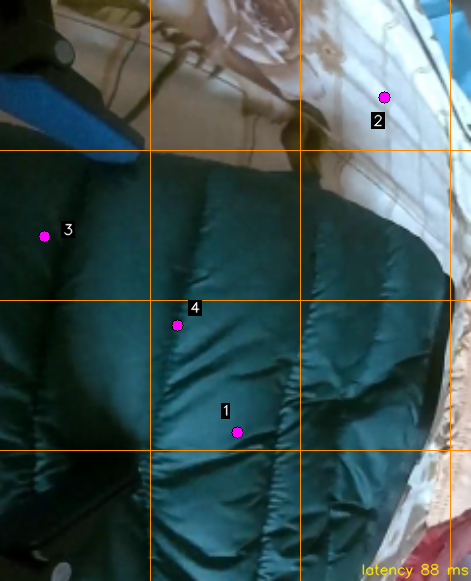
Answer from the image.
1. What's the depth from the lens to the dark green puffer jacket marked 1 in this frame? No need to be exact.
Approximately 108 millimeters.
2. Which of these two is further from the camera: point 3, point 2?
Point 2.
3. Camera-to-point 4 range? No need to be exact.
Approximately 107 millimeters.
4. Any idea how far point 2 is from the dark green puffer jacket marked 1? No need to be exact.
Approximately 390 millimeters.
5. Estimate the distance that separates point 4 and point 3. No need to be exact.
Approximately 48 millimeters.
